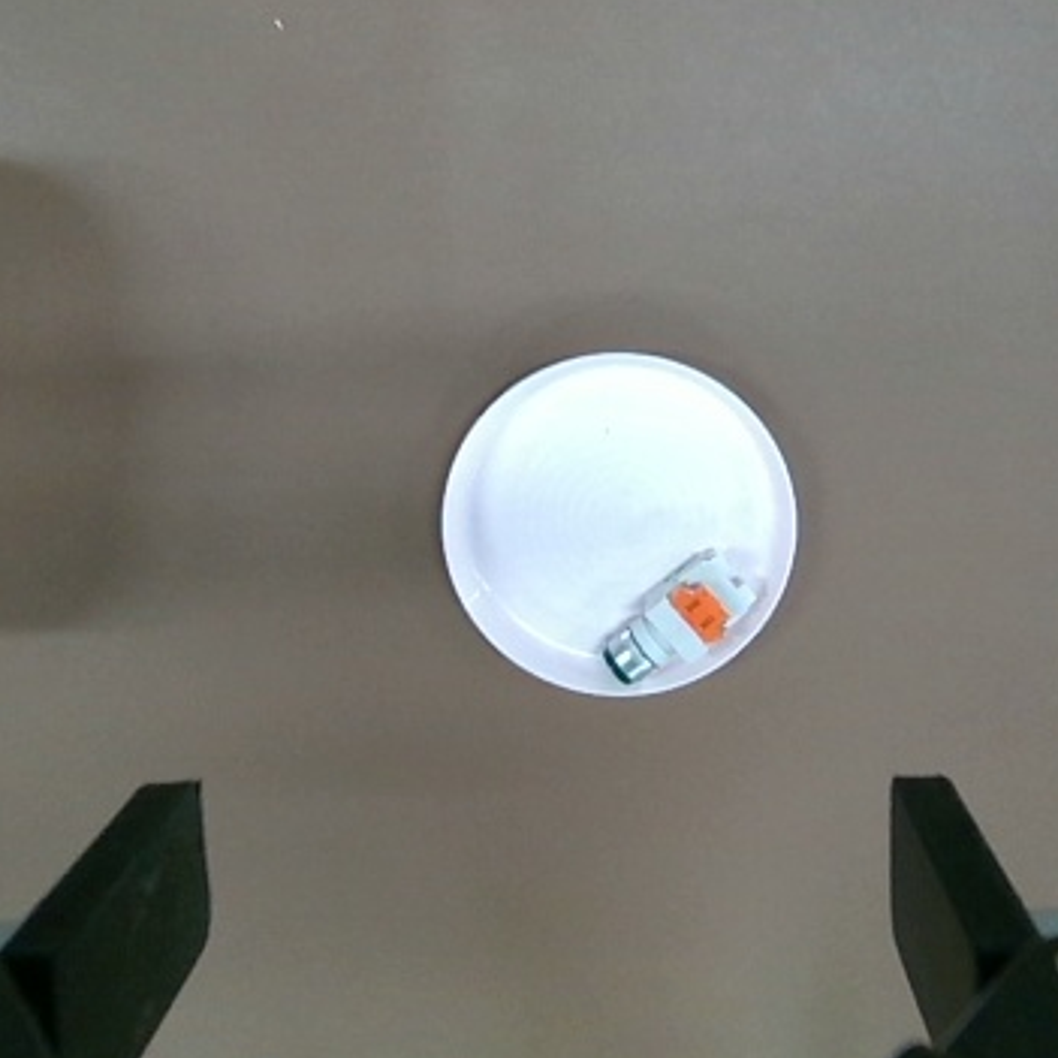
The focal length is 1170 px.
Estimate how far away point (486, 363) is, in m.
0.61
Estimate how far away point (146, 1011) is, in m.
0.13
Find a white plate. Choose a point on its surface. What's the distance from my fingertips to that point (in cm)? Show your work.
Where the fingertips would meet: at (547, 797), depth ≈ 16.4 cm
White plate: at (613, 465), depth ≈ 61.7 cm
Forward = object depth - fingertip depth = 61.7 - 16.4 = 45.3 cm
Right of the fingertips ≈ 0.5 cm
Down from the fingertips ≈ -1.1 cm
Distance = √(forward² + right² + down²) = √(45.3² + 0.5² + (-1.1)²) = 45.3 cm
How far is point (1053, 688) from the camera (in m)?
0.64
